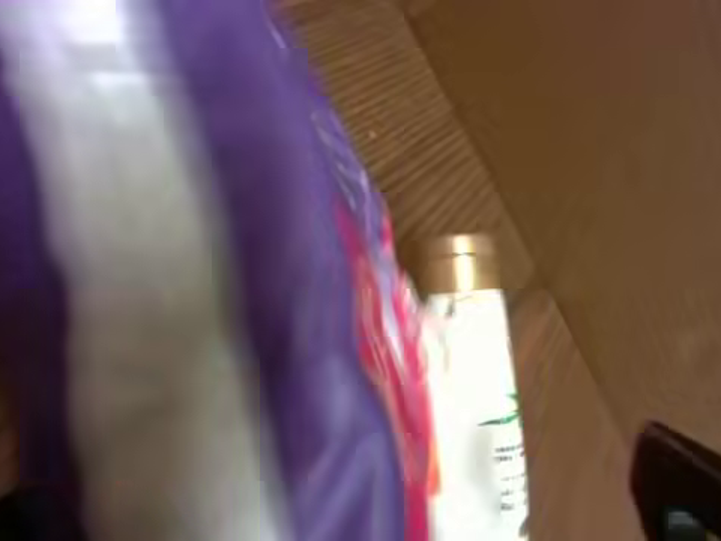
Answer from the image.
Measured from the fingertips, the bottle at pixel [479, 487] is 5.6 inches away.
